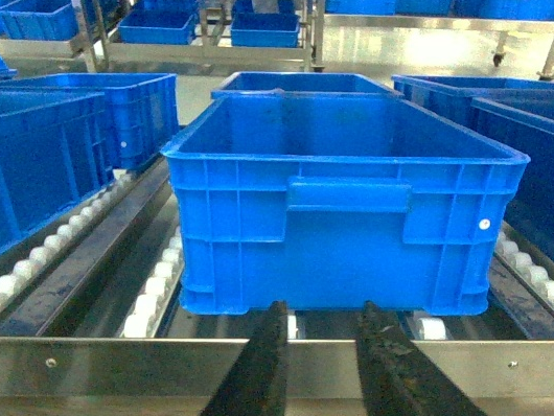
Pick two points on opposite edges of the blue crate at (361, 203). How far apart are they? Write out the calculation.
Actual span ≈ 29.3 cm
Edges: (179, 203), (506, 204)
Span in the image = sqrt((506 - 179)^2 + (204 - 203)^2) = 327 px
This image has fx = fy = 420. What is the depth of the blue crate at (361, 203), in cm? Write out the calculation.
Distance from the camera = focal length * actual span / span in the image = 420 * 29.3 / 327 = 37.6 cm
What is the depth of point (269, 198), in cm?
36.2
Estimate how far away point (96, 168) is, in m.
0.737
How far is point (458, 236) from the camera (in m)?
0.387
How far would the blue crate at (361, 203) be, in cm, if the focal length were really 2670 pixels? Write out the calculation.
Distance from the camera = focal length * actual span / span in the image = 2670 * 29.3 / 327 = 239.2 cm
